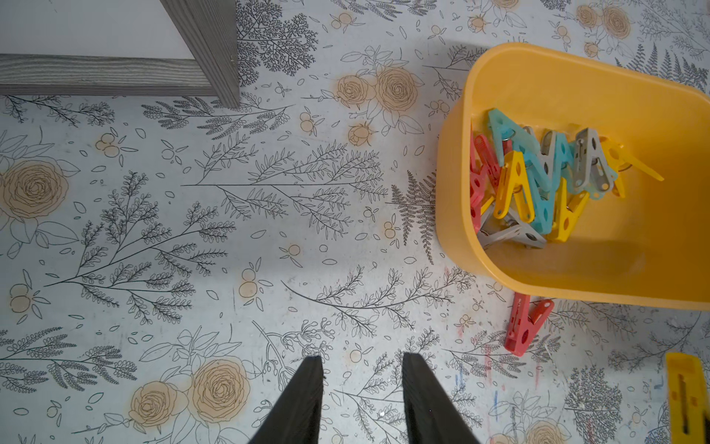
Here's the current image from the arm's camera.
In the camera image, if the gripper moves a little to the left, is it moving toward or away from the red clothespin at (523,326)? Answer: away from
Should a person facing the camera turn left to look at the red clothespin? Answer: yes
